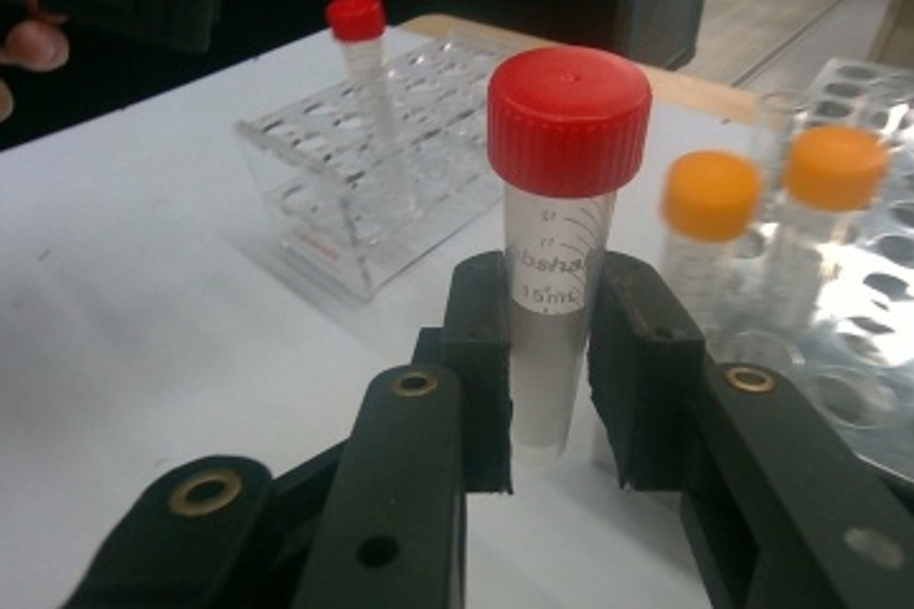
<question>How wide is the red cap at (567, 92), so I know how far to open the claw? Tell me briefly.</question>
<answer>Around 1.9cm across.</answer>
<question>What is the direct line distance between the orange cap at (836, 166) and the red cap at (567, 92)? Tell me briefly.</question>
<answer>Estimated: 8.8cm.</answer>
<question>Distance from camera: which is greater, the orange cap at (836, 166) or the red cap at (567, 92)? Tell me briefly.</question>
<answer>Looks like the orange cap.</answer>
